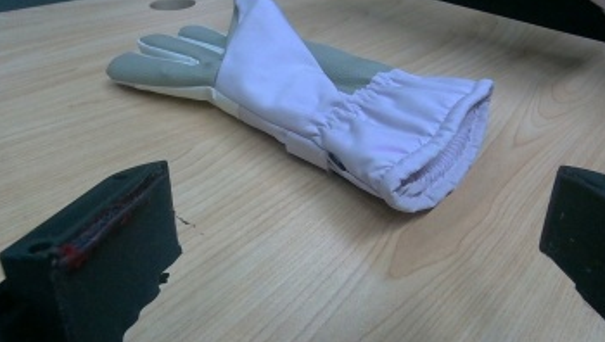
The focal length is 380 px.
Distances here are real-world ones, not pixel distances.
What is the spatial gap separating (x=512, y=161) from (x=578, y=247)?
145 millimetres

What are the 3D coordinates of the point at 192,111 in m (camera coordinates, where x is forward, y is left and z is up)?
(0.247, 0.071, 0.039)

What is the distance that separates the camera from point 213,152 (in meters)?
0.21

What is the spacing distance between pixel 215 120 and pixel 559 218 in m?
0.20

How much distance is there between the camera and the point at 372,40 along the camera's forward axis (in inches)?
13.60

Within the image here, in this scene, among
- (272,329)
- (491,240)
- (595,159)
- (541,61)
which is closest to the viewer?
(272,329)

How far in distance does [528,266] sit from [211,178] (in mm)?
151

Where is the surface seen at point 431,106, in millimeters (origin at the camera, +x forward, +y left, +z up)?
(188, -66, 33)

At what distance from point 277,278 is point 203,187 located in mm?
67

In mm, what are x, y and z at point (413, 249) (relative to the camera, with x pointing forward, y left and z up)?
(158, -48, -34)

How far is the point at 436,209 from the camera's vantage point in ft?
0.58

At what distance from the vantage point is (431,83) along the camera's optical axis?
0.697 feet

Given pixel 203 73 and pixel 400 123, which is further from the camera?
pixel 203 73

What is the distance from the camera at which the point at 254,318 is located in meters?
0.14

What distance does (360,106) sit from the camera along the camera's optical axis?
7.54 inches

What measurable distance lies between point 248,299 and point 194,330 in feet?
0.07

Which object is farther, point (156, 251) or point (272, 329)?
point (272, 329)

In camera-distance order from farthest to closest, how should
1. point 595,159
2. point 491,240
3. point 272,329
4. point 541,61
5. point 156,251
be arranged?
point 541,61
point 595,159
point 491,240
point 272,329
point 156,251

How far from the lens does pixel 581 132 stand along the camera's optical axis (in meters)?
0.23

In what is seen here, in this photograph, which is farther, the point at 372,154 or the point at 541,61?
the point at 541,61

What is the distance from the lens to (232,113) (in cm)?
22.5

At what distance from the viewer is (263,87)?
8.07 inches

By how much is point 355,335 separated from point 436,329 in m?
0.03
